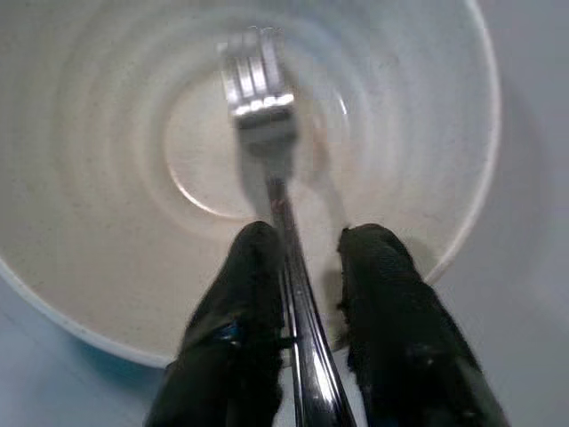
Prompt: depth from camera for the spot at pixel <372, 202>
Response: 13.5 cm.

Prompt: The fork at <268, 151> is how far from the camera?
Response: 14.9 cm.

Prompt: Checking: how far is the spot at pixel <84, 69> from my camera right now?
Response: 13.2 cm.

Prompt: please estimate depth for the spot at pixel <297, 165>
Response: 14.9 cm.

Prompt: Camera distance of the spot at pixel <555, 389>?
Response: 14.1 cm.

